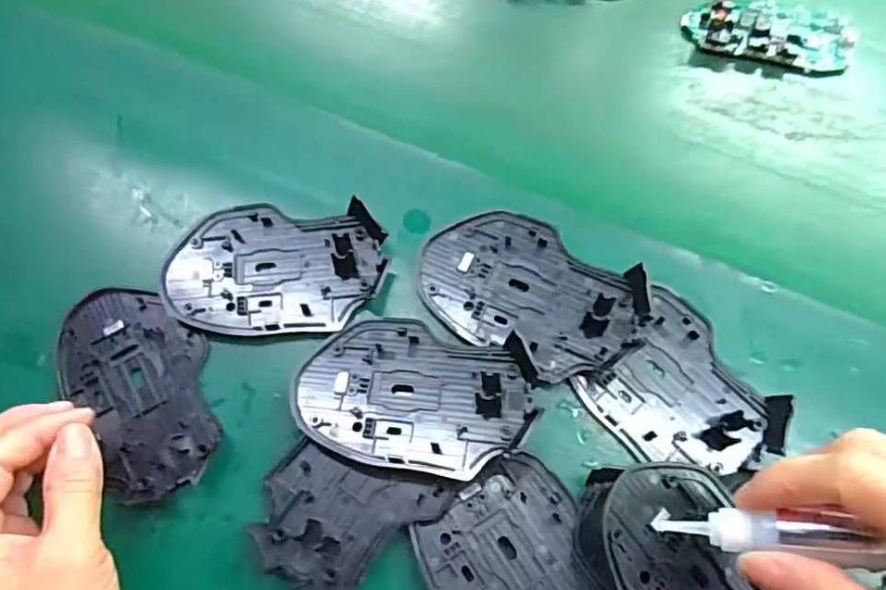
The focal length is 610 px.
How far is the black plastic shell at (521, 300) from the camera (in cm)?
30.4
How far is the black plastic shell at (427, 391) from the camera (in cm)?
28.7
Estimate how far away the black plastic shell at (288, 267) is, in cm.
31.4
